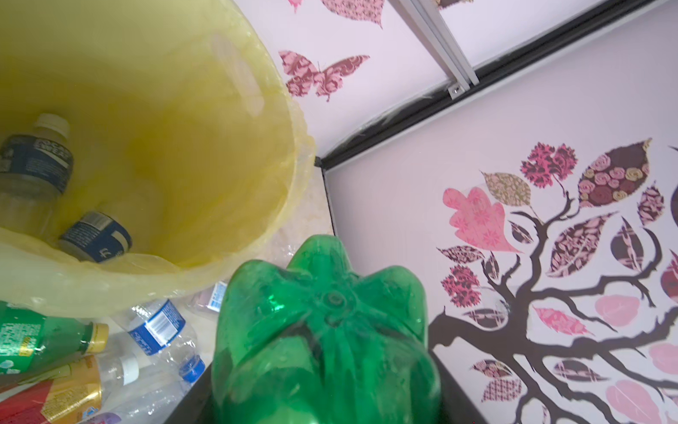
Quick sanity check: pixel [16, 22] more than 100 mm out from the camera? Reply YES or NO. YES
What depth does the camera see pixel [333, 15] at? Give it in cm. 44.2 cm
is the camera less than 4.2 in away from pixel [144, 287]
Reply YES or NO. NO
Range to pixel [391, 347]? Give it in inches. 2.5 in
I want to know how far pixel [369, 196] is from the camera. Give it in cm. 81.6 cm
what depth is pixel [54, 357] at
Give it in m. 0.283 m
